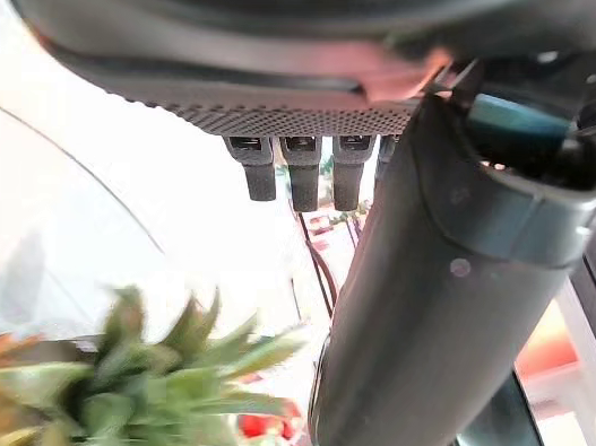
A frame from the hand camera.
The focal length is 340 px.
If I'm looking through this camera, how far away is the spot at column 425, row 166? Approx. 2.0 inches
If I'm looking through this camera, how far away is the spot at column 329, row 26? Approx. 1.8 inches
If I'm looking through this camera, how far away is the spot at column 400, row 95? Approx. 2.3 inches
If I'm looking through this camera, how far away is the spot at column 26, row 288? Approx. 11.1 inches
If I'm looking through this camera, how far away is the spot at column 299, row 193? Approx. 6.5 inches
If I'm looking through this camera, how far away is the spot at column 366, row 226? Approx. 2.7 inches
